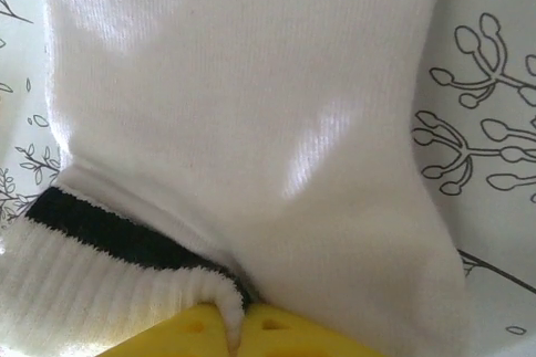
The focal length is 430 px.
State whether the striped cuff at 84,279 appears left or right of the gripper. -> left
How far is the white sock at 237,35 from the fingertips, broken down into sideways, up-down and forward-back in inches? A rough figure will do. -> 0 to the right, 2 up and 1 forward
